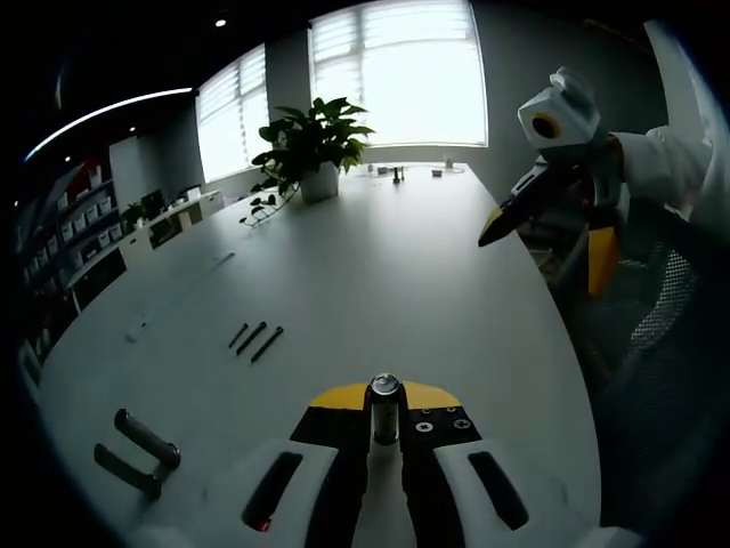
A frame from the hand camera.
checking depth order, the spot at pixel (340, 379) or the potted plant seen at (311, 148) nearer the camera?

the spot at pixel (340, 379)

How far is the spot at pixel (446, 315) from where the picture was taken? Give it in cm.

approximately 24.7 centimetres

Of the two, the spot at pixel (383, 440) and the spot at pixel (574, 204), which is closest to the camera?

the spot at pixel (383, 440)

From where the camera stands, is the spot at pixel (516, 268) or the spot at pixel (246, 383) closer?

the spot at pixel (246, 383)

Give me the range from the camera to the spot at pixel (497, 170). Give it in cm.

approximately 194.9 centimetres

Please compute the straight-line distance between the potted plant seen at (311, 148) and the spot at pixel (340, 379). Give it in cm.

approximately 69.3 centimetres

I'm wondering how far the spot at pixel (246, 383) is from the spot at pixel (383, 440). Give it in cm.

approximately 13.6 centimetres

